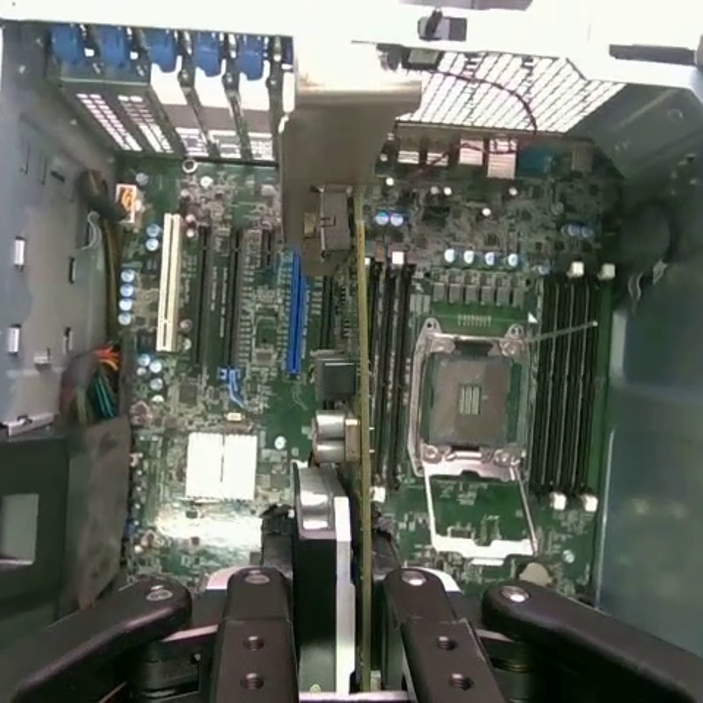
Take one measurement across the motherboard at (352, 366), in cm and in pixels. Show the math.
Actual size ≈ 30.6 cm
Edge pixels: (132, 361), (603, 372)
Size in pixels = √((603 − 132)² + (372 − 361)²) = 471 px
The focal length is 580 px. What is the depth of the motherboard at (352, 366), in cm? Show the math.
Distance from the camera = focal length × actual size ÷ size in pixels = 580 × 30.6 ÷ 471 = 37.7 cm
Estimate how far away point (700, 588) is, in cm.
27.7
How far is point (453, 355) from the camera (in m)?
0.37
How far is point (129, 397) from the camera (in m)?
0.37
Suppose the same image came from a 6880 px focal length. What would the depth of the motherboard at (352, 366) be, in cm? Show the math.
Distance from the camera = focal length × actual size ÷ size in pixels = 6880 × 30.6 ÷ 471 = 447.0 cm
